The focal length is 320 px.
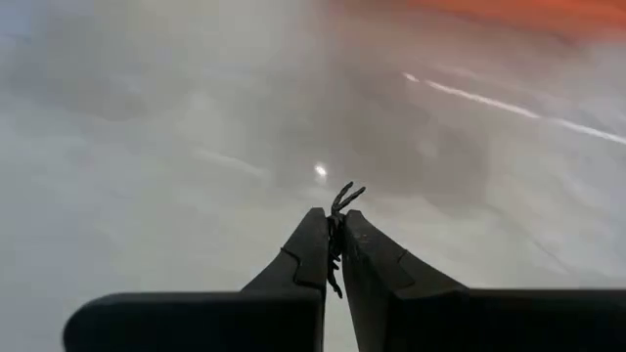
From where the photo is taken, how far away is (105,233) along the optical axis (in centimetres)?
18.6

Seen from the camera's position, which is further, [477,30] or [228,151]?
[228,151]

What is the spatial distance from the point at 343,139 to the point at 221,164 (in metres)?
0.064

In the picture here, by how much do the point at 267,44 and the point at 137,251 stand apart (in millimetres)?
139

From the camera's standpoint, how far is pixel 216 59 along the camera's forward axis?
15.2cm

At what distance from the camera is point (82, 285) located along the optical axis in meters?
0.197

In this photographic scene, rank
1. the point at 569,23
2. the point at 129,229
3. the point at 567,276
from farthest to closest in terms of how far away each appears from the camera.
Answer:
1. the point at 129,229
2. the point at 567,276
3. the point at 569,23

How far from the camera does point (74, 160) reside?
0.580 ft

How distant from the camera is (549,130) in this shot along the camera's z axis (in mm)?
138

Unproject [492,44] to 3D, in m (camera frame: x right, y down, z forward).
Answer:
(0.076, -0.055, 0.133)

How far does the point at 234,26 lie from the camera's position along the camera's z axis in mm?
147

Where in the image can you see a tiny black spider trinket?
(339, 203)

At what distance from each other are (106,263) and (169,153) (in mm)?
85

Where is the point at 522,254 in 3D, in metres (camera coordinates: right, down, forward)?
(0.102, 0.038, 0.152)

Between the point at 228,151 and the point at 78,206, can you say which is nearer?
the point at 228,151

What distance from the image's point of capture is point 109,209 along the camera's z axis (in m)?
0.181

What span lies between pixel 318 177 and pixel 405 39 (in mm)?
74

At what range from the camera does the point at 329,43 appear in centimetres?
14.3
